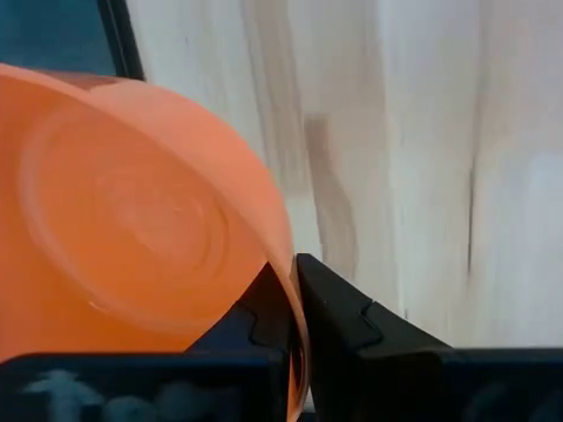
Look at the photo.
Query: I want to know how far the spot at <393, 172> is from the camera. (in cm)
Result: Approximately 20.6 centimeters.
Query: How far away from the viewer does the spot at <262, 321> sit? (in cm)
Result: Approximately 6.8 centimeters.
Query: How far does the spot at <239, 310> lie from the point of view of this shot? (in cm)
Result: Approximately 7.2 centimeters.
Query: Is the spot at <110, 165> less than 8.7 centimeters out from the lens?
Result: Nope.
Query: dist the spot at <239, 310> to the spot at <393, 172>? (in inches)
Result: Approximately 6.1 inches.
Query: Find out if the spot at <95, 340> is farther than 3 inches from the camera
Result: Yep.
